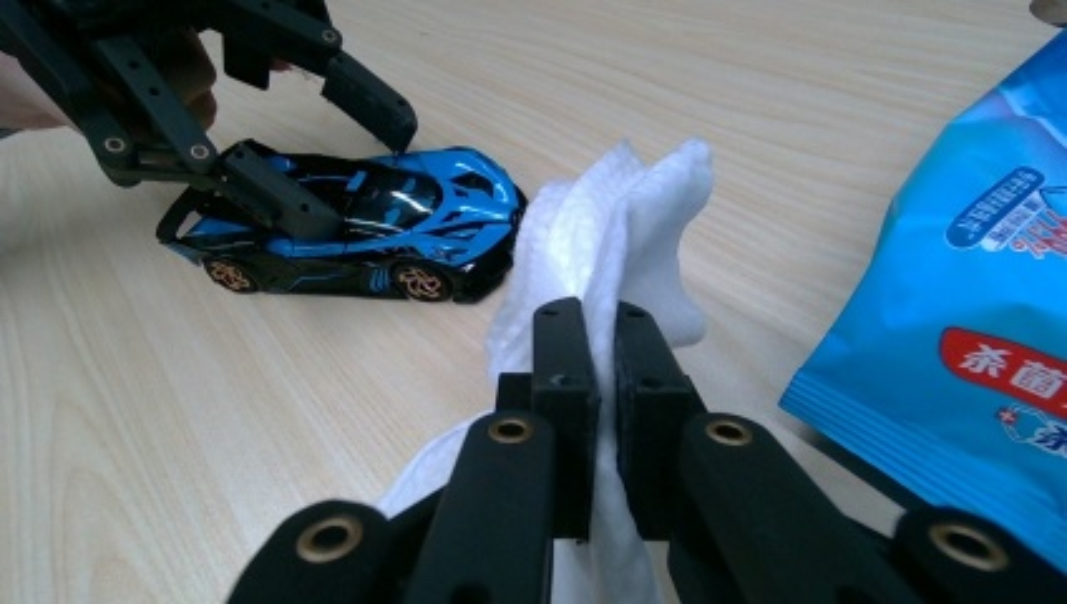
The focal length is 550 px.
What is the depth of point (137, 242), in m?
0.279
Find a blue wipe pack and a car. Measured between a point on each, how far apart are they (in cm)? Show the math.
Blue wipe pack: at (927, 383), depth ≈ 11.5 cm
Car: at (429, 207), depth ≈ 21.4 cm
Gap in the image plane ≈ 13.6 cm
Depth gap = 21.4 - 11.5 = 9.9 cm
Straight-line distance = sqrt(gap in the image plane^2 + depth gap^2) = sqrt(13.6^2 + 9.9^2) = 16.8 cm
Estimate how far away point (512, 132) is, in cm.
28.0
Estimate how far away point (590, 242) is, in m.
0.127
